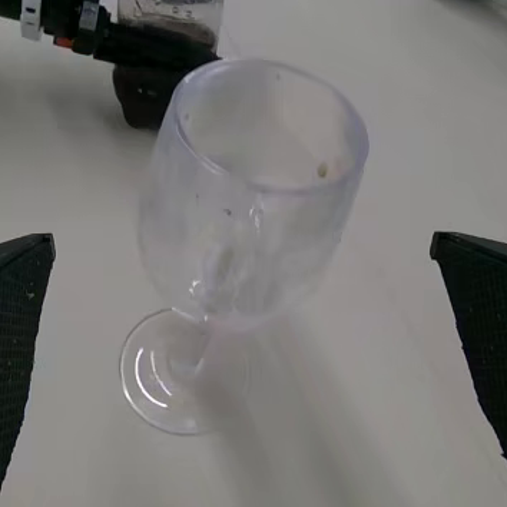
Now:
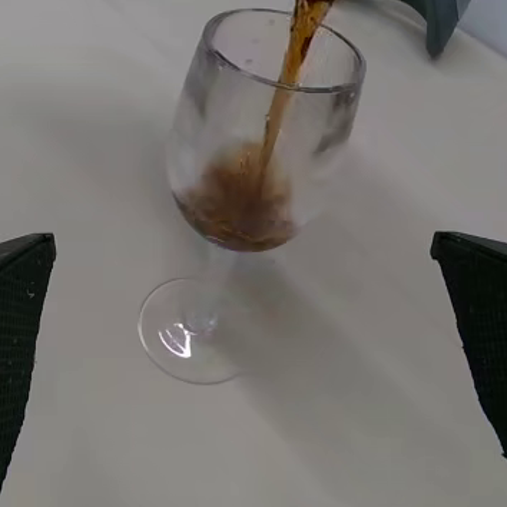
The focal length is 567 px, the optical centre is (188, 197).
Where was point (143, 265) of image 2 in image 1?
[143, 292]
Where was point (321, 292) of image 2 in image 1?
[331, 353]
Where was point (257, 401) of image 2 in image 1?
[224, 469]
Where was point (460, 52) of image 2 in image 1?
out of view
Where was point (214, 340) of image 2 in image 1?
[196, 389]
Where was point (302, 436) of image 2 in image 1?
out of view
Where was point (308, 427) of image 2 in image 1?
out of view
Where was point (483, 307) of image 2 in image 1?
on the gripper
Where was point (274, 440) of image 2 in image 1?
out of view
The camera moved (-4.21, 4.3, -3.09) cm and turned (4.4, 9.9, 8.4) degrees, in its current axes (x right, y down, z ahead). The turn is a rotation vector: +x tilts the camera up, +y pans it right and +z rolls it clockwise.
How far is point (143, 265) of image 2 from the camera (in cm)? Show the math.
Same point in image 1: (143, 292)
Lens distortion: small
With the camera's turn undone = (143, 292) rotated by (-4.4, -9.9, -8.4) degrees = (59, 354)
Shift in y = 354 − 265 = 89 px
Pixels from centre = 354 − 197 = 157 px
Depth = (focal length × move down − pixels from centre × move ahead) / shift = (567 × 4.3 − 157 × (-3.09)) / 89 = (2438.1 − (-485.13)) / 89 = 2923.23 / 89 = 32.8 cm
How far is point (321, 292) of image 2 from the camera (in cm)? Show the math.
Same point in image 1: (331, 353)
Lens distortion: small
With the camera's turn undone = (331, 353) rotated by (-4.4, -9.9, -8.4) degrees = (257, 380)
Shift in y = 380 − 292 = 88 px
Pixels from centre = 380 − 197 = 183 px
Depth = (focal length × move down − pixels from centre × move ahead) / shift = (567 × 4.3 − 183 × (-3.09)) / 88 = (2438.1 − (-565.47)) / 88 = 3003.57 / 88 = 34.1 cm
